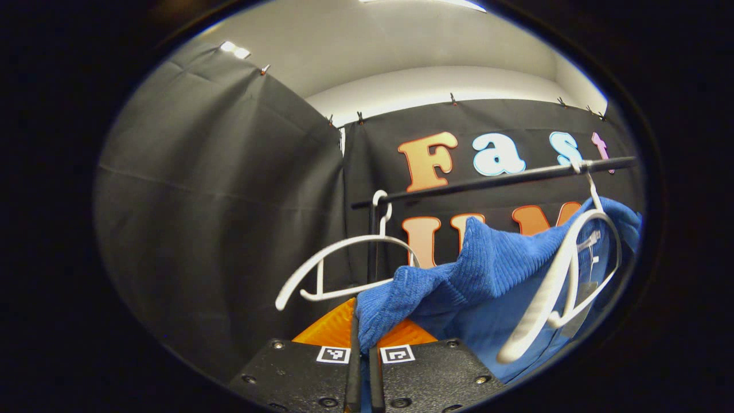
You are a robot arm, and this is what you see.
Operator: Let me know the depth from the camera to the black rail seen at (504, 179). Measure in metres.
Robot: 0.193 metres
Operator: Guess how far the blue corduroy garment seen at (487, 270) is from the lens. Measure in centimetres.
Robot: 9.7 centimetres
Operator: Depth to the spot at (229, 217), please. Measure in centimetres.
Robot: 37.4 centimetres
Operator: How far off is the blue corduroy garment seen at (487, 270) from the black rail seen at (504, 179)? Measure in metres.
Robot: 0.169 metres
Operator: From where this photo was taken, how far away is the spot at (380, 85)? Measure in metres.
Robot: 1.422 metres
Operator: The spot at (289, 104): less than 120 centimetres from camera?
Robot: Yes
